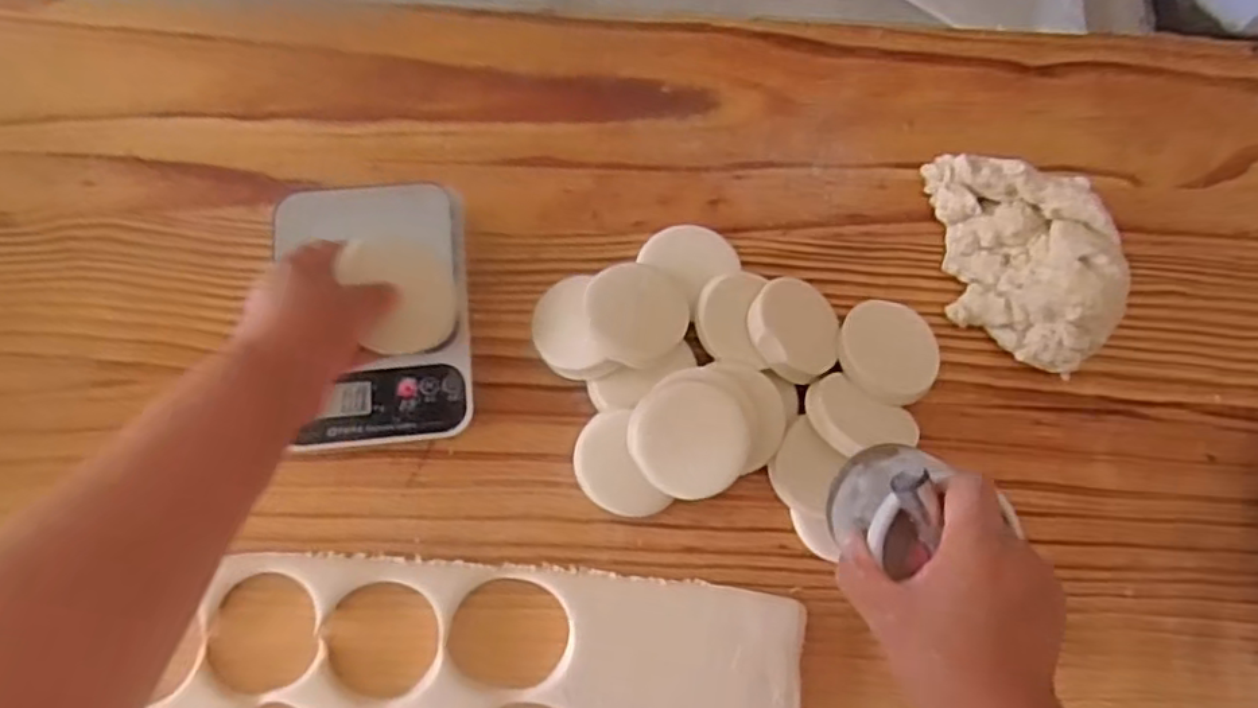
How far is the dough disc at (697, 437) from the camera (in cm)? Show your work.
Opposite edges: (688, 376), (688, 500)
Physical size ~ 8.1 cm
Apparent size = 500 - 376 = 124 px
Focal length ~ 800 px
Depth = focal length * physical size / apparent size = 800 * 8.1 / 124 = 52.3 cm
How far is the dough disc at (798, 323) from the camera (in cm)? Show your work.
Opposite edges: (792, 277), (793, 381)
Physical size ~ 7.5 cm
Apparent size = sqrt((793 - 792)**2 + (381 - 277)**2) = 104 px
Depth = focal length * physical size / apparent size = 800 * 7.5 / 104 = 57.7 cm
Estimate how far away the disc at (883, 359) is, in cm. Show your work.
Opposite edges: (889, 301), (889, 404)
Physical size ~ 7.5 cm
Apparent size = 404 - 301 = 103 px
Depth = focal length * physical size / apparent size = 800 * 7.5 / 103 = 58.3 cm
